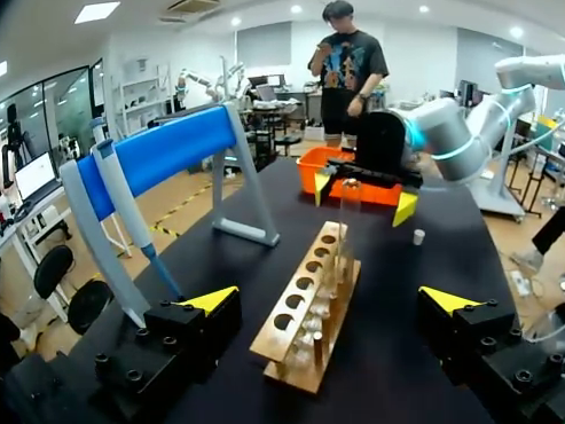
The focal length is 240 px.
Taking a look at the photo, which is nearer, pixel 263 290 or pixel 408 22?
pixel 263 290

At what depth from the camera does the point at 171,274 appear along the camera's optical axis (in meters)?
0.43

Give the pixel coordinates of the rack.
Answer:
(308, 311)

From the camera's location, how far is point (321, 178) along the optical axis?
311mm

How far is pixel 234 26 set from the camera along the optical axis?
4.50 meters

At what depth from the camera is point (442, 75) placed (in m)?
3.65

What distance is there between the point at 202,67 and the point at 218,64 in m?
0.53

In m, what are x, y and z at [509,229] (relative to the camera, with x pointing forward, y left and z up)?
(1.440, -1.957, -0.188)

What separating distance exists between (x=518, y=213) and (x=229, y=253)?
8.046ft

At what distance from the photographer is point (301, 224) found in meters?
0.54

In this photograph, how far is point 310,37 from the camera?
4.44 meters

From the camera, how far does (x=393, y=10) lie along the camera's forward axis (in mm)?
3007

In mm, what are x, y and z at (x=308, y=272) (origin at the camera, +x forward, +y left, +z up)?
(299, -32, -76)

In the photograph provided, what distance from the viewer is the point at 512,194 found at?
1831mm

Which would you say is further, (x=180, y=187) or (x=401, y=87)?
(x=401, y=87)

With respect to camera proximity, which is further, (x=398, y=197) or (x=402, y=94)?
(x=402, y=94)

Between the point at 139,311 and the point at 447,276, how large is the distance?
1.560 feet

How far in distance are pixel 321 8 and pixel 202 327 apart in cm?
515.9
